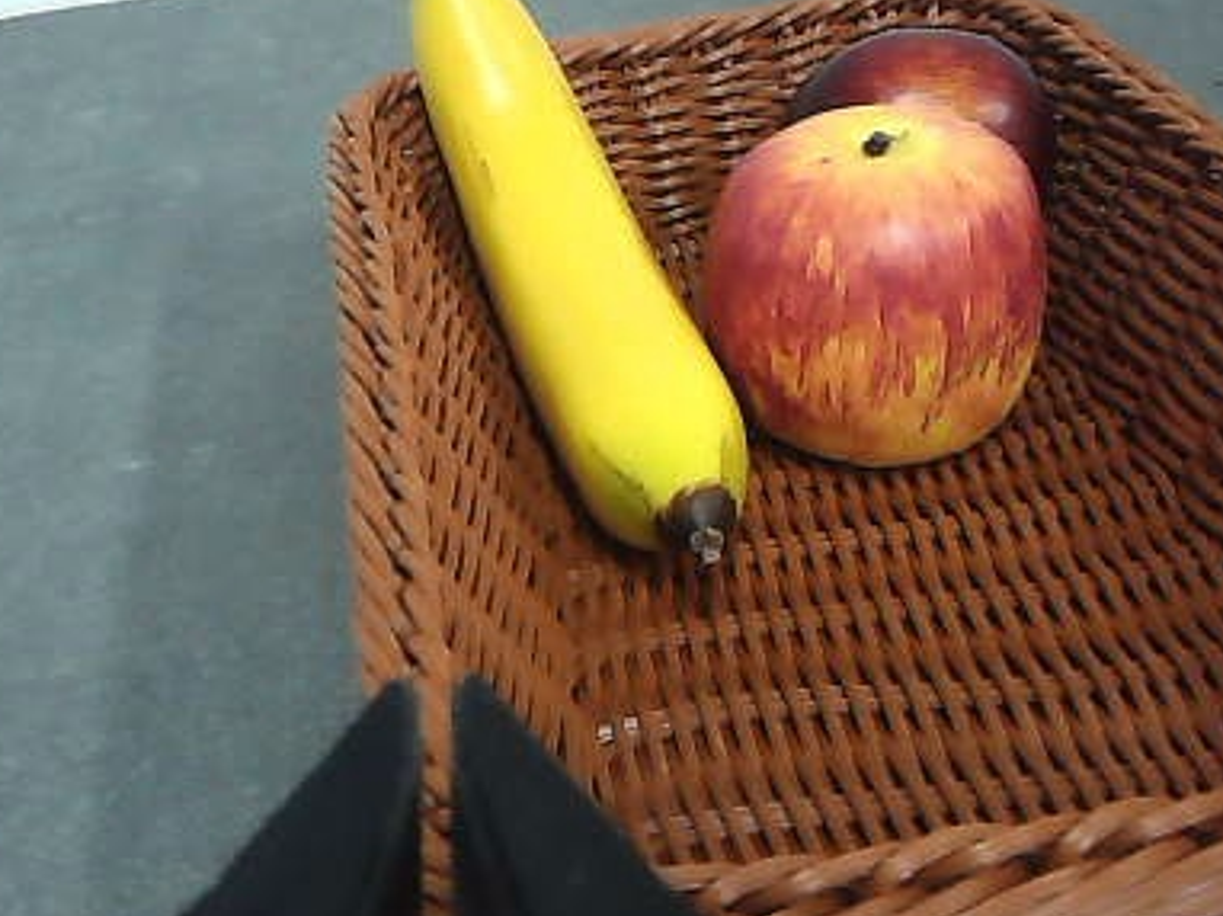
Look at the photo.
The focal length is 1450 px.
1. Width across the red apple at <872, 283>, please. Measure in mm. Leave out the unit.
68
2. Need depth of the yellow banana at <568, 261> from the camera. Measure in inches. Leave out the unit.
12.7
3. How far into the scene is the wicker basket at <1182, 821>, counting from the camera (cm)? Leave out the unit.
17.6
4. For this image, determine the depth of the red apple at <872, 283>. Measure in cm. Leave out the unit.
28.1
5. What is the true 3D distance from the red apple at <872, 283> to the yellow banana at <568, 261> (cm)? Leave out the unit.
6.9
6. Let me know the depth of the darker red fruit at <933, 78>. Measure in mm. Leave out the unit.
331
